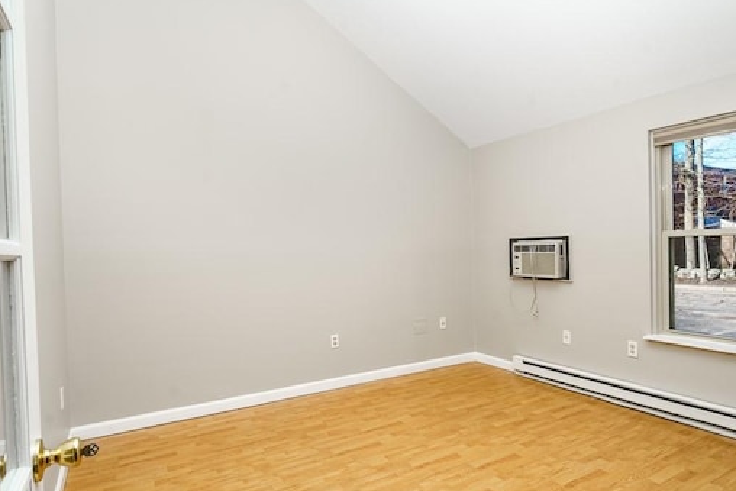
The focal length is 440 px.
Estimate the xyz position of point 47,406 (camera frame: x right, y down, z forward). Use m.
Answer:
(-1.38, 0.69, 1.85)

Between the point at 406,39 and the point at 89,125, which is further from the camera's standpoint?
the point at 406,39

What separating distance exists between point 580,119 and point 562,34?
81 cm

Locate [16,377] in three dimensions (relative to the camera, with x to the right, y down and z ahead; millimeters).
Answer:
(-562, 211, 690)

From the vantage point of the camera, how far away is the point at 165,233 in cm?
305

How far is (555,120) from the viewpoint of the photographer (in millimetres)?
3729

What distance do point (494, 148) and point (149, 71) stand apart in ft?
9.98

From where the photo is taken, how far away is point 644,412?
306 cm

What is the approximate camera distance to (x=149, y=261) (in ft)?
9.81

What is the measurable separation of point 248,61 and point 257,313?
195cm

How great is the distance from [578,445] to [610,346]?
42.2 inches

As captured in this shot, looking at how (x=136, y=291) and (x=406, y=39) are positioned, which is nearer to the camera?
(x=136, y=291)

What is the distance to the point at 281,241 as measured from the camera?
11.5 feet

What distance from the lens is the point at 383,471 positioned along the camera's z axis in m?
2.33

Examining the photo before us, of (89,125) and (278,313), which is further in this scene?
(278,313)

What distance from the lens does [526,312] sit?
159 inches

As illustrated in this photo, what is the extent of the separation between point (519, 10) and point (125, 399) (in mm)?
3705

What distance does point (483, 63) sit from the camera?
3.54 metres

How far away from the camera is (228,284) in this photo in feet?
10.7

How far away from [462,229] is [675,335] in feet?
6.67

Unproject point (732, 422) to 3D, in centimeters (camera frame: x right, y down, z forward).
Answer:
(220, 107, 263)
